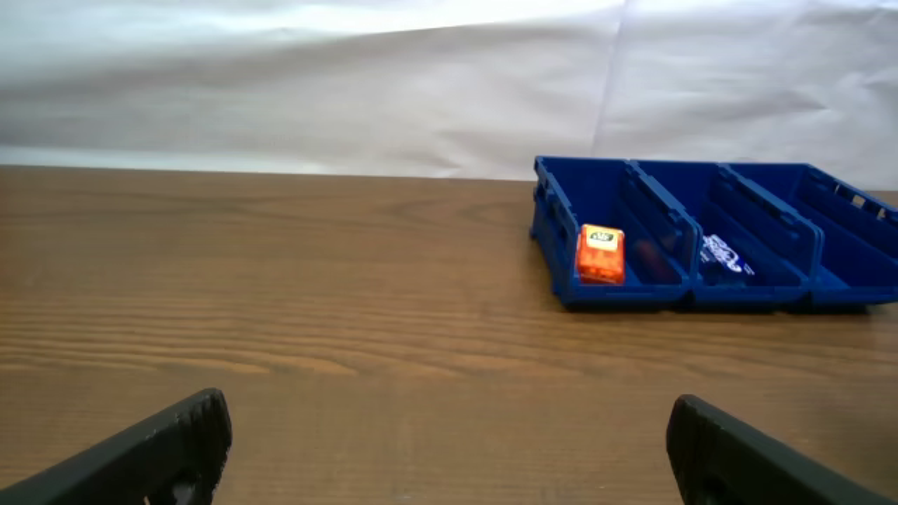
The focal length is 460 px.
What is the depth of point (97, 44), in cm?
53.7
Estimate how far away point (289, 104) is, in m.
0.572
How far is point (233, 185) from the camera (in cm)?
57.6
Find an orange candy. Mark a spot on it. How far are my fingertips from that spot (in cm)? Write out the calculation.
Where the fingertips would meet: pixel (440, 422), depth ≈ 9.6 cm
Orange candy: pixel (599, 243), depth ≈ 39.4 cm
Ahead = object depth - fingertip depth = 39.4 - 9.6 = 29.8 cm
Right of the fingertips ≈ 13.9 cm
Down from the fingertips ≈ -4.5 cm
Straight-line distance = √(ahead² + right² + down²) = √(29.8² + 13.9² + (-4.5)²) = 33.2 cm
